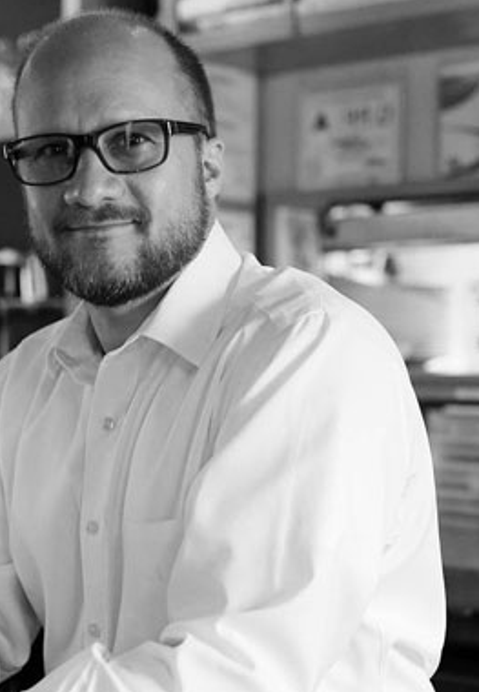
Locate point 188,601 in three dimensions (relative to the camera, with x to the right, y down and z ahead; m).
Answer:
(-0.04, 0.22, 1.25)

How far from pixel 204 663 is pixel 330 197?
2512 millimetres

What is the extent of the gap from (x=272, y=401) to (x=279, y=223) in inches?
93.2

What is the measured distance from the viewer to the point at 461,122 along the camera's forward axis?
3394 mm

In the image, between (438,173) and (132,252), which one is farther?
(438,173)

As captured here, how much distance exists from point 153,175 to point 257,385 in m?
0.32

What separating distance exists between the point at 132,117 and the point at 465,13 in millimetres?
1748

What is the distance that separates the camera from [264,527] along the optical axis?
48.7 inches

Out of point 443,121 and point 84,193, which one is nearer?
point 84,193

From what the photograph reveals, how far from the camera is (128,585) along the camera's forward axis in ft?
4.80

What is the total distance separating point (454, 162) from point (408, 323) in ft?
1.32

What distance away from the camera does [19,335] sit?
152 inches

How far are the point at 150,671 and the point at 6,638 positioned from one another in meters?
0.45

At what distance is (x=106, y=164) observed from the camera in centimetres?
150

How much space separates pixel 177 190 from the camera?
156 cm

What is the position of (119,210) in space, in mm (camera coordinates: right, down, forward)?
(-127, -144, 1526)

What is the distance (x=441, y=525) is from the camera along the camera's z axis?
3.13 meters

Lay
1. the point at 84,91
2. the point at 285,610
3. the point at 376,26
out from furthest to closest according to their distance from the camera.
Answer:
the point at 376,26, the point at 84,91, the point at 285,610

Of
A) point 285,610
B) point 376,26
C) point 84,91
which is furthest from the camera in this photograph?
point 376,26

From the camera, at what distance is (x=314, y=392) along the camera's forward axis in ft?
4.29

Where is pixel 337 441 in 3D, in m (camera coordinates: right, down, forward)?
(0.09, 0.09, 1.28)

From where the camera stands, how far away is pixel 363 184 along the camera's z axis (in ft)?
11.6
